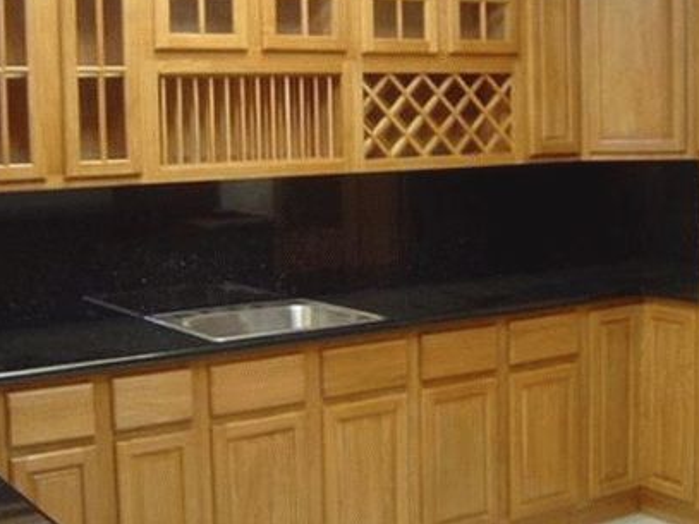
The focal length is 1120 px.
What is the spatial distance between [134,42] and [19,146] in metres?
0.44

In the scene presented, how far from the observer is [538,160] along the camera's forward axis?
4.00 m

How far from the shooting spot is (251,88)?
348 cm

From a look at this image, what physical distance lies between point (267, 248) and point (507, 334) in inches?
33.6

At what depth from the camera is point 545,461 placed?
3780 millimetres

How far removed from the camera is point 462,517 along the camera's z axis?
11.8 ft

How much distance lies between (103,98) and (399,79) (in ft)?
3.42

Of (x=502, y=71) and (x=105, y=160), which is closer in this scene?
(x=105, y=160)

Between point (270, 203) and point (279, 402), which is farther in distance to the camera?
point (270, 203)

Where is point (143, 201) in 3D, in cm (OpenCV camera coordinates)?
(-65, -19, 352)

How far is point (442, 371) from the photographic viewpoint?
3.50 m

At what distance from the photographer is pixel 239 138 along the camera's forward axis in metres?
3.46

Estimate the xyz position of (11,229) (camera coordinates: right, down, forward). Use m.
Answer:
(-1.01, -0.10, 3.31)

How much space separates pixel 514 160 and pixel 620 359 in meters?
0.79

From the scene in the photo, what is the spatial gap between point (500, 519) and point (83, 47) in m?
1.99

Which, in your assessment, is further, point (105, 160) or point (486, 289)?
point (486, 289)

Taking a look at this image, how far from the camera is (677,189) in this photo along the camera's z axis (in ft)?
14.2

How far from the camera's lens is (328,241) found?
392cm

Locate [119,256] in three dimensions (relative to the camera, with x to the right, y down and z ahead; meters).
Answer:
(-0.72, -0.02, 3.51)

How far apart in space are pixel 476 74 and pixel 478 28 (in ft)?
0.52

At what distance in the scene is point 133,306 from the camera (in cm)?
351
